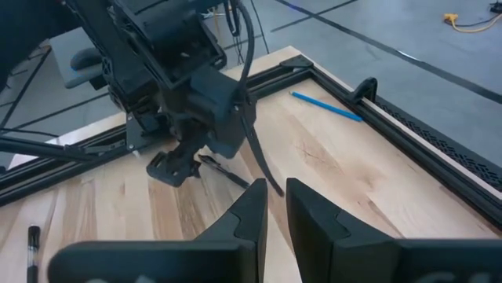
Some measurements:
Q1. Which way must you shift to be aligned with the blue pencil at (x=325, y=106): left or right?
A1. Right.

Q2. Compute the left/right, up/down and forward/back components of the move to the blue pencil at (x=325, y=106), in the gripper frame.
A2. Right: 13.6 cm, then down: 5.4 cm, then forward: 40.2 cm.

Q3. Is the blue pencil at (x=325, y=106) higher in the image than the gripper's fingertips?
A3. Yes.

